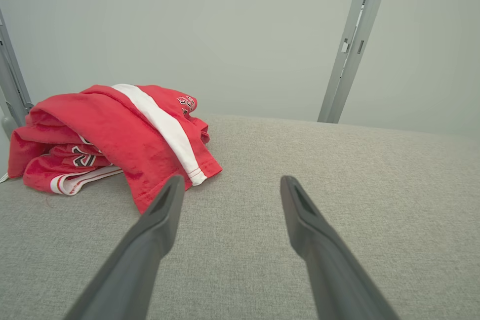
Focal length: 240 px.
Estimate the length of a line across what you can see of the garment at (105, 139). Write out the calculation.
True size ≈ 23.1 cm
Opposite edges: (26, 122), (218, 164)
Apparent size = √((218 - 26)² + (164 - 122)²) = 197 px
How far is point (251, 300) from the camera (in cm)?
19.5
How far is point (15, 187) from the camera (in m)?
0.29
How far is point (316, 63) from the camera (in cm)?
71.4
